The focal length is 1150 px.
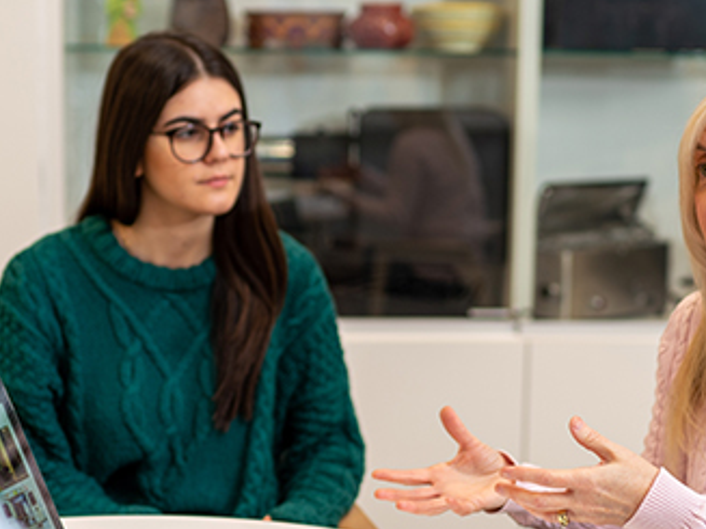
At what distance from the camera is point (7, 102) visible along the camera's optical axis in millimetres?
2545

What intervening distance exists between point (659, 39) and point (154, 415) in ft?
5.59

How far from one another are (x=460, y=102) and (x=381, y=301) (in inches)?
22.3

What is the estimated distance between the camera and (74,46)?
9.01 ft

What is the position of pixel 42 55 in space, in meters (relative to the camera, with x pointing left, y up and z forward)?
(0.69, 0.47, 2.56)

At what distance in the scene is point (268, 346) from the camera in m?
1.98

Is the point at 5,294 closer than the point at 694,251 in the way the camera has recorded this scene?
No

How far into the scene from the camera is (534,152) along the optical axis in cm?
285

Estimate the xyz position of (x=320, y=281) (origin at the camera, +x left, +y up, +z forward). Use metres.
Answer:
(0.06, -0.03, 2.07)

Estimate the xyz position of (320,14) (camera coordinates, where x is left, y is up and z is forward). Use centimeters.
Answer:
(8, 63, 289)

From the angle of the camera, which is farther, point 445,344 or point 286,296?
point 445,344

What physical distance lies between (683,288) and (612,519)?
1777 mm

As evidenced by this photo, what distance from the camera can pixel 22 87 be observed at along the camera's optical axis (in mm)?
2547

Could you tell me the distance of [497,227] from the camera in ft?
9.47

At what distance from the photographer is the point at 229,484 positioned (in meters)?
1.96

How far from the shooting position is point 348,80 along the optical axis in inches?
117

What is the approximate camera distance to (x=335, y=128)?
9.70ft

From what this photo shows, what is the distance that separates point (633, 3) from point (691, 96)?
351mm

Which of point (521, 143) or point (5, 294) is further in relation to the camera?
point (521, 143)

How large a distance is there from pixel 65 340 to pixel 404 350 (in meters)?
1.04

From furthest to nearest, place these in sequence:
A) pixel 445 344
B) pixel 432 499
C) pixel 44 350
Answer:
pixel 445 344 → pixel 44 350 → pixel 432 499

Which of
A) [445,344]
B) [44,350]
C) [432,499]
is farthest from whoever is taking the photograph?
[445,344]

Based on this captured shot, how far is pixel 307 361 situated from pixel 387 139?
1.01m
